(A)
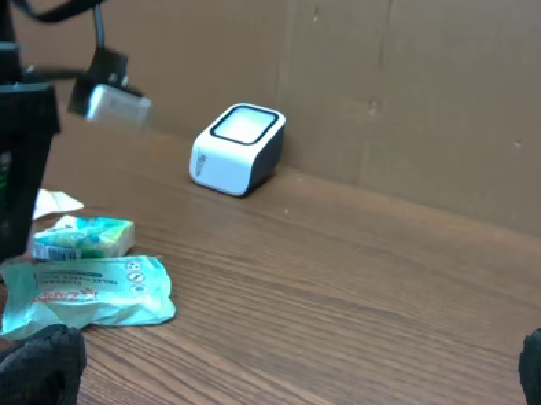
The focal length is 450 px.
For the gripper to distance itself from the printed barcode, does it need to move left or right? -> right
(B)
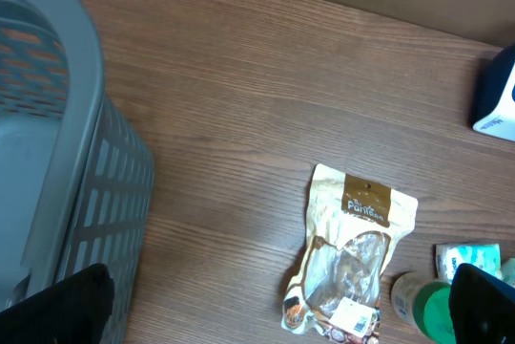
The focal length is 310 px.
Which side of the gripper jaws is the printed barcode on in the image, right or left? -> right
